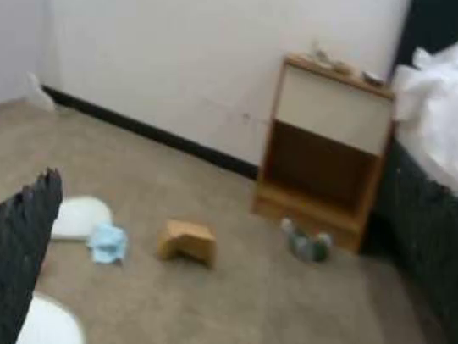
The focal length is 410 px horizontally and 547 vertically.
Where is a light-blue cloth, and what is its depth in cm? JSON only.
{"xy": [108, 240], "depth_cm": 104.9}
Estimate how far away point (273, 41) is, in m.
1.680
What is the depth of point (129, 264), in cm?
104.1
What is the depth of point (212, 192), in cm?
154.8
